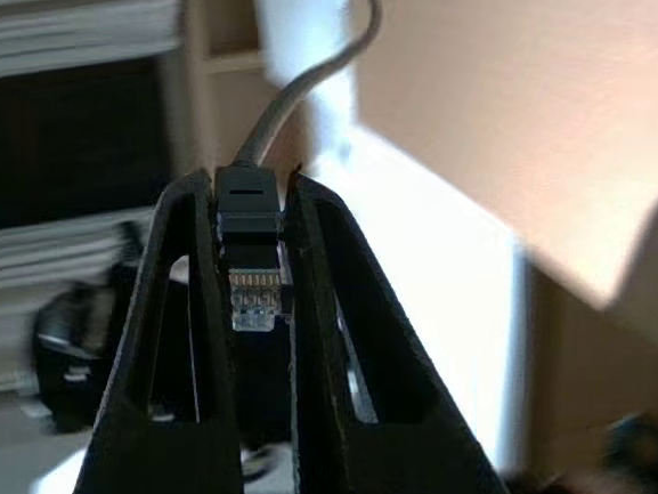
which farther the point at (16, 110) vs the point at (625, 69) ... the point at (16, 110)
which farther the point at (68, 189) vs the point at (652, 241) ... the point at (68, 189)
which farther the point at (546, 367) vs the point at (647, 221) ... the point at (546, 367)
the point at (625, 23) distance from lens ... 59.2 centimetres
real distance the point at (546, 367) to the point at (625, 69) ... 105.2 centimetres
